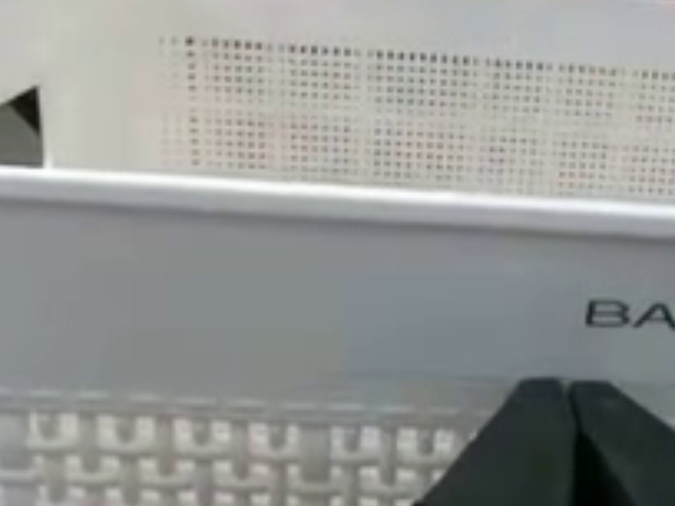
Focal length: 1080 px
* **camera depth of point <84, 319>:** 11.5 centimeters
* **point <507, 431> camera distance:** 8.8 centimeters
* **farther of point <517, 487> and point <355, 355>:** point <355, 355>
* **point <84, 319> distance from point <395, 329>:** 3.2 centimeters
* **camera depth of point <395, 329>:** 11.2 centimeters
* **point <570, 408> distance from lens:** 9.4 centimeters
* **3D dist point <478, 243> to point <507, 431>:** 2.5 centimeters
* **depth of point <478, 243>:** 10.8 centimeters
